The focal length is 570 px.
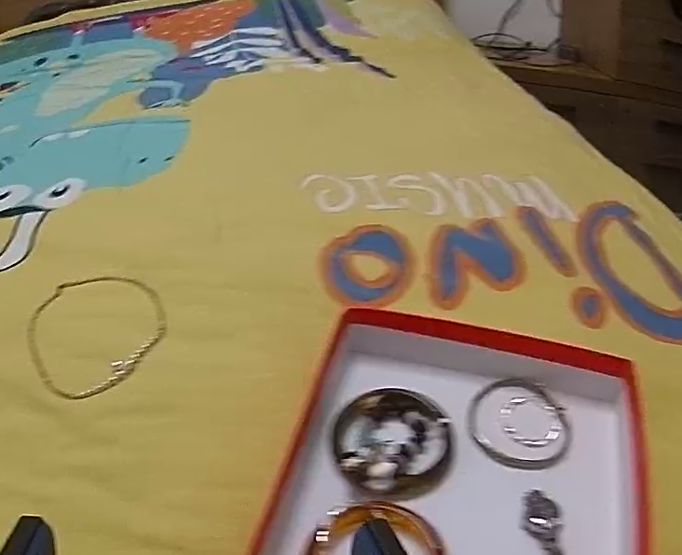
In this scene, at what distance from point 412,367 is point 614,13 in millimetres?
1604

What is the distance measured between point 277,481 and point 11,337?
0.28 metres

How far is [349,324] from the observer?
0.39 meters

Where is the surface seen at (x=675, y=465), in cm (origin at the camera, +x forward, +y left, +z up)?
(31.9, -22.9, -10.7)

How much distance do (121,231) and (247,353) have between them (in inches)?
8.86

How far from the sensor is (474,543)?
0.28 meters

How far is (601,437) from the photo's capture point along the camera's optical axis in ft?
1.12

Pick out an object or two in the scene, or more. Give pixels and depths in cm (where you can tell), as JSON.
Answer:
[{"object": "red-rimmed white box", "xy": [624, 388], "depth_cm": 35.1}, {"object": "thin chain necklace", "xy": [98, 337]}]

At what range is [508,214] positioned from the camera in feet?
1.84

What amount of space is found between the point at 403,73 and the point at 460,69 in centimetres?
15.6

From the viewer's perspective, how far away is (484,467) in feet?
1.06

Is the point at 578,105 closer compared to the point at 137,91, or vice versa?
the point at 137,91

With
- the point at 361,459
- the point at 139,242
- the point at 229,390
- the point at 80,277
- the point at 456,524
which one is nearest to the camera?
the point at 456,524

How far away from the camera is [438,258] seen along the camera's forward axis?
49.0 centimetres

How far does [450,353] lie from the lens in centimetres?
38.3

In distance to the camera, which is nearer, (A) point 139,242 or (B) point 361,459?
(B) point 361,459

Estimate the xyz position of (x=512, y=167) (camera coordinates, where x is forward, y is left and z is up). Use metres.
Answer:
(0.674, -0.213, 0.137)

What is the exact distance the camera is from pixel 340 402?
0.36 metres
